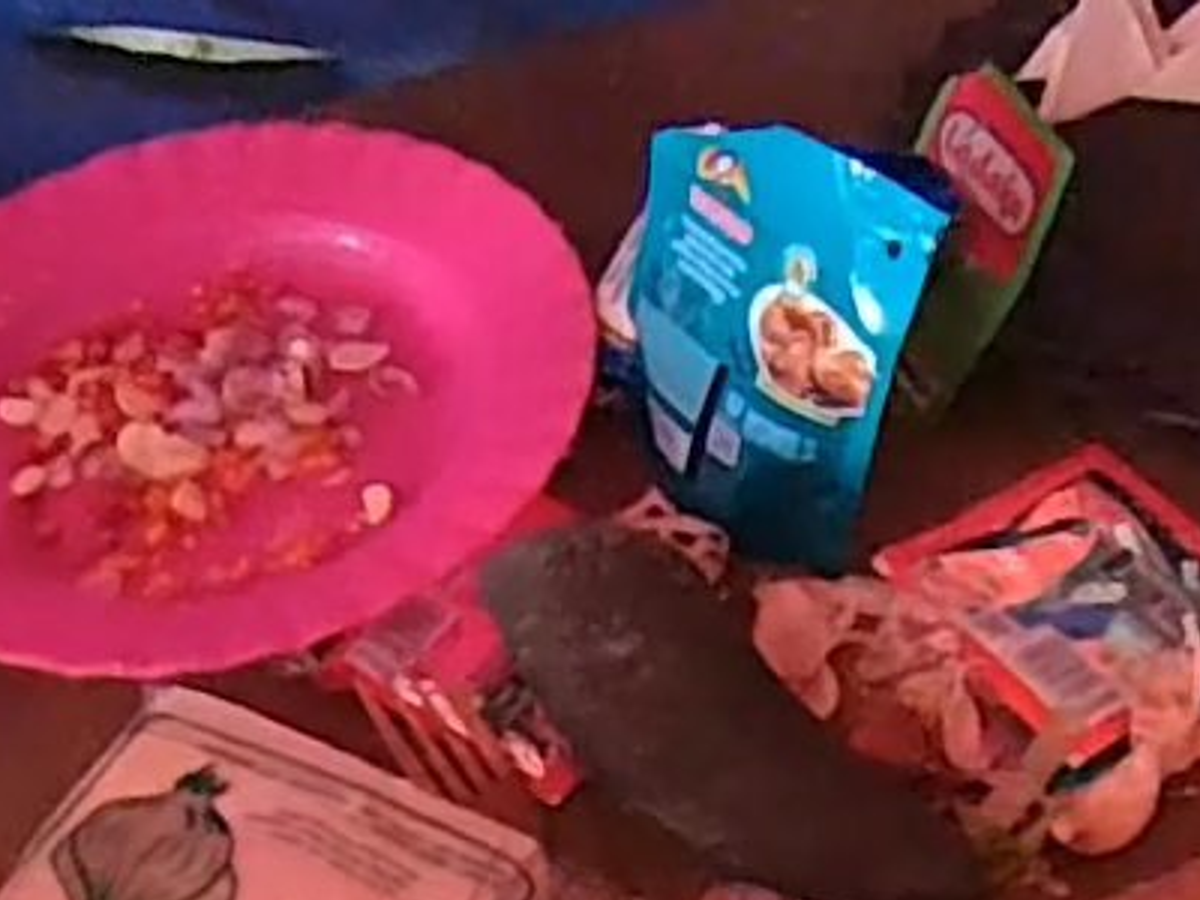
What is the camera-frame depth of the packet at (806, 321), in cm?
45.4
